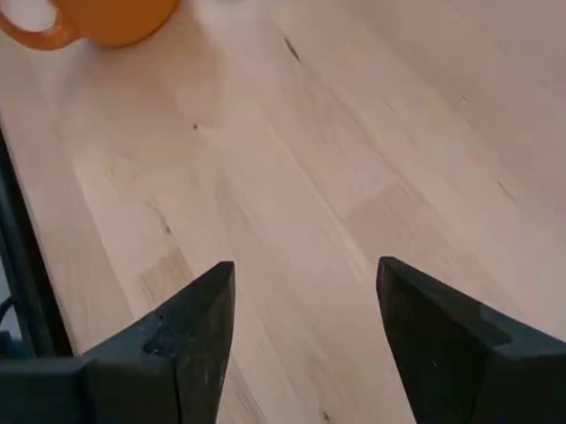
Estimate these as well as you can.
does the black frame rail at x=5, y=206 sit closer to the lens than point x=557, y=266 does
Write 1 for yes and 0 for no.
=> 0
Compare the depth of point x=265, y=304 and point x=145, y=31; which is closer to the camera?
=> point x=265, y=304
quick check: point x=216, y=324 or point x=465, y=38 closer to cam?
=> point x=216, y=324
